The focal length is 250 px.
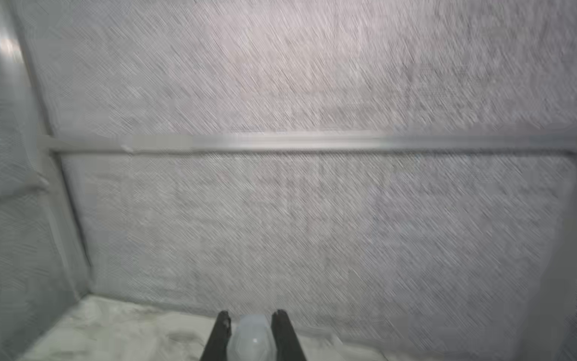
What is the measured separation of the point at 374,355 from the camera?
0.59 meters

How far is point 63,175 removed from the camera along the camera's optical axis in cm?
67.5

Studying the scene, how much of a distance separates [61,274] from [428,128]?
3.497 feet

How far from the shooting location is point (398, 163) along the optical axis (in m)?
0.55

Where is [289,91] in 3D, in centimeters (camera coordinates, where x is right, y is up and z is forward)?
(-0.3, 17.2, 52.7)

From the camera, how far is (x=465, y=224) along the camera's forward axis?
565 mm

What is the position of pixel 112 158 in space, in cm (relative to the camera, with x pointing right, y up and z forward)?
(-48.9, 5.6, 63.6)

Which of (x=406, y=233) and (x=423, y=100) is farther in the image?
(x=406, y=233)

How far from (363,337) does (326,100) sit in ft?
1.75

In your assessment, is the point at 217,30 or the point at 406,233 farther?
the point at 406,233

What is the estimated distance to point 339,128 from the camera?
53.3 centimetres

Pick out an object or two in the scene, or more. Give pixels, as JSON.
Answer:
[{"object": "clear pen cap", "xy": [251, 351]}]

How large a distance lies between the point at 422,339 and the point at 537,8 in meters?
0.64

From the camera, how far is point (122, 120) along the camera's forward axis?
592mm

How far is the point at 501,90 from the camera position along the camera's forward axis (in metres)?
0.49

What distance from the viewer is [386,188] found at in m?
0.56

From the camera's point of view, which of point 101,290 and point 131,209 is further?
point 101,290

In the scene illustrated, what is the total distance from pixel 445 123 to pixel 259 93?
35.9 centimetres
